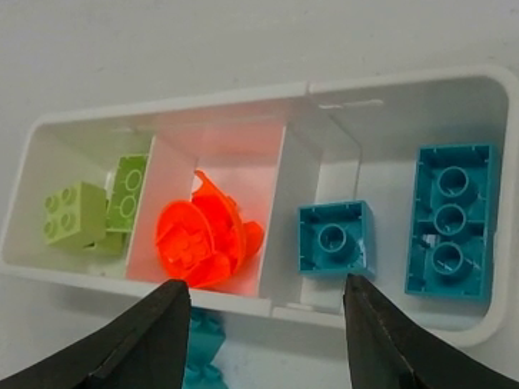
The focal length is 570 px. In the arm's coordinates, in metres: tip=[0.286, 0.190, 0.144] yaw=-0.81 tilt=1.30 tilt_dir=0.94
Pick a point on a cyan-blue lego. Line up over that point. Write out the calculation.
Cyan-blue lego: at (456, 190)
Spot straight below the gripper: (426, 345)
Error right in the image ≈ 0.028 m
Error up in the image ≈ 0.059 m
Image right, in the arm's axes = (cos(yaw), sin(yaw)) = (cos(-0.81), sin(-0.81)) = (0.689, -0.724)
Image up, in the arm's axes = (-sin(yaw), cos(yaw)) = (0.724, 0.689)
Move = error right × image right + error up × image up = 0.028 × (0.689, -0.724) + 0.059 × (0.724, 0.689) = (0.062, 0.020) m
Goal = tip + move = (0.286, 0.190) + (0.062, 0.020) = (0.348, 0.210) m
Distance to move = √(0.062² + 0.020²) = 0.065 m
Lined up to begin with (within 0.02 m)? 0.065 ≥ 0.02, so no
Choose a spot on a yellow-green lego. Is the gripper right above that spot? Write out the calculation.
Yellow-green lego: at (75, 212)
Spot straight below the gripper: (426, 345)
Error right in the image ≈ -0.177 m
Error up in the image ≈ 0.084 m
Image right, in the arm's axes = (cos(yaw), sin(yaw)) = (cos(-0.81), sin(-0.81)) = (0.689, -0.724)
Image up, in the arm's axes = (-sin(yaw), cos(yaw)) = (0.724, 0.689)
Move = error right × image right + error up × image up = -0.177 × (0.689, -0.724) + 0.084 × (0.724, 0.689) = (-0.061, 0.186) m
Goal = tip + move = (0.286, 0.190) + (-0.061, 0.186) = (0.225, 0.376) m
Distance to move = √((-0.061)² + 0.186²) = 0.196 m
Lined up (within 0.02 m)? 0.196 ≥ 0.02, so no
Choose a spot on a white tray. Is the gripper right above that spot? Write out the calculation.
White tray: at (285, 148)
Spot straight below the gripper: (426, 345)
Error right in the image ≈ -0.041 m
Error up in the image ≈ 0.089 m
Image right, in the arm's axes = (cos(yaw), sin(yaw)) = (cos(-0.81), sin(-0.81)) = (0.689, -0.724)
Image up, in the arm's axes = (-sin(yaw), cos(yaw)) = (0.724, 0.689)
Move = error right × image right + error up × image up = -0.041 × (0.689, -0.724) + 0.089 × (0.724, 0.689) = (0.036, 0.091) m
Goal = tip + move = (0.286, 0.190) + (0.036, 0.091) = (0.322, 0.281) m
Distance to move = √(0.036² + 0.091²) = 0.098 m
Lined up (within 0.02 m)? 0.098 ≥ 0.02, so no
